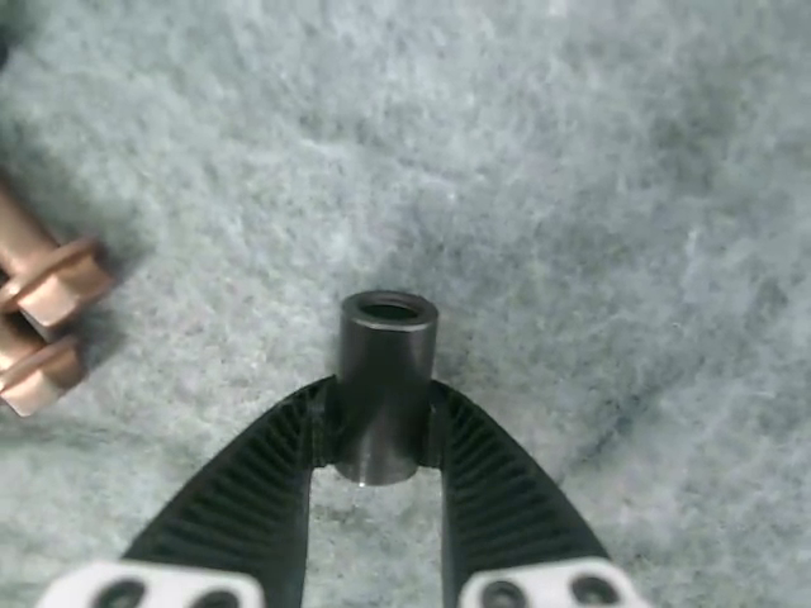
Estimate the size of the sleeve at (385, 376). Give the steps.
Actual size ≈ 3.7 cm
Opposite edges: (380, 486), (389, 290)
Size in the image = √((389 − 380)² + (486 − 290)²) = 196 px
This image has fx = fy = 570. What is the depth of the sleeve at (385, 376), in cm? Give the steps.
Distance from the camera = focal length × actual size ÷ size in the image = 570 × 3.7 ÷ 196 = 10.8 cm
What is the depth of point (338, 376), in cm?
10.9
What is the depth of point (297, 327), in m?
0.119
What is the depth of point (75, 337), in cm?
11.5
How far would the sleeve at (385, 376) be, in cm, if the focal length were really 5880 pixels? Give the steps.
Distance from the camera = focal length × actual size ÷ size in the image = 5880 × 3.7 ÷ 196 = 111.0 cm
